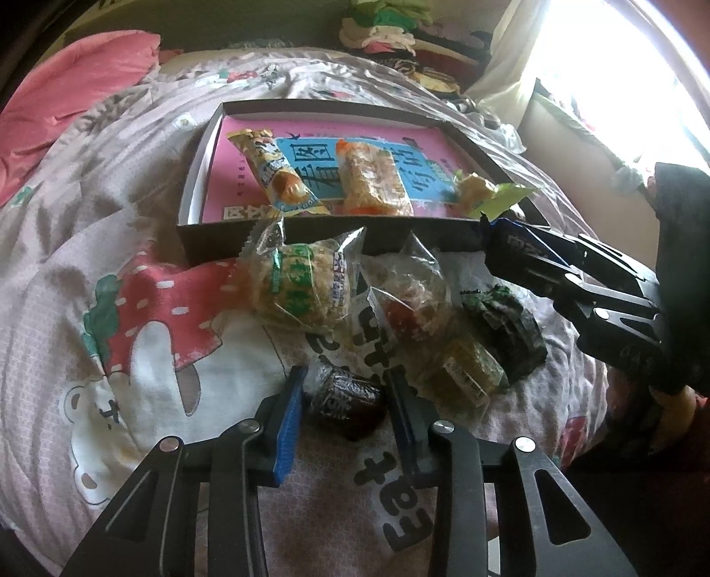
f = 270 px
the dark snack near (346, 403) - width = 3.6 cm.
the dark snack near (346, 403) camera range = 10.2 cm.
